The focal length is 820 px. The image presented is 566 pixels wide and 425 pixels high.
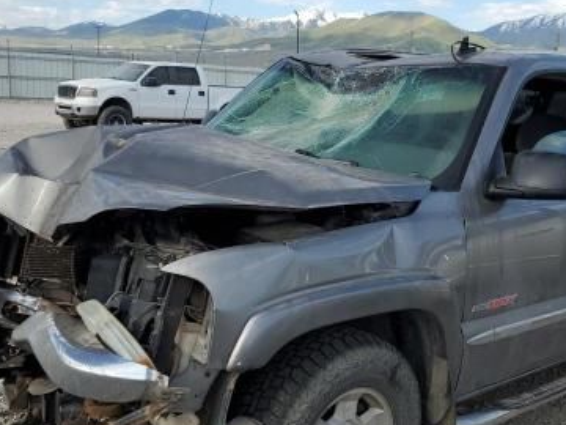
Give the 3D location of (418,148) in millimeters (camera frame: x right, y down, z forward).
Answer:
(583, -272, 3480)

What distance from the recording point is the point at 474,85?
3.65m

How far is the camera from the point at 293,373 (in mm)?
2741

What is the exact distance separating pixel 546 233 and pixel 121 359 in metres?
1.97

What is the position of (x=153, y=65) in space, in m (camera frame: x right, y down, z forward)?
(-3.31, -3.76, 21.61)

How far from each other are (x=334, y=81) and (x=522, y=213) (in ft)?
4.10

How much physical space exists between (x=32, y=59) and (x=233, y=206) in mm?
37055

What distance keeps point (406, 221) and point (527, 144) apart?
1.26 m

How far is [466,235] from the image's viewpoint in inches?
126

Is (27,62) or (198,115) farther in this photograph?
(27,62)

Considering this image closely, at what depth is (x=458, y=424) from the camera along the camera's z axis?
326 centimetres

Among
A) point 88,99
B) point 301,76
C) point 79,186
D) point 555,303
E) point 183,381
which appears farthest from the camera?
point 88,99

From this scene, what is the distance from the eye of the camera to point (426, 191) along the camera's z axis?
10.5 ft

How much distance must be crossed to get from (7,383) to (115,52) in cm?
4537

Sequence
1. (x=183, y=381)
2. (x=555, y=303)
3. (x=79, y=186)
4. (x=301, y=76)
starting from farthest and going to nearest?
(x=301, y=76) > (x=555, y=303) > (x=79, y=186) > (x=183, y=381)

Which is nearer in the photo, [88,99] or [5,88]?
[88,99]

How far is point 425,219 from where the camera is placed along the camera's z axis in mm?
3099

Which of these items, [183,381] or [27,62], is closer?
[183,381]

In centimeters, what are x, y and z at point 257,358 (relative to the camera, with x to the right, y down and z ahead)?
(-8, 45, 254)

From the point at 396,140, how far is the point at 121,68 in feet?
64.5

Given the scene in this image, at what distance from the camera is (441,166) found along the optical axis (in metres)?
3.36

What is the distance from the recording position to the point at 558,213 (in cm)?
357

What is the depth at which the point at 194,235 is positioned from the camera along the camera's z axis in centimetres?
298
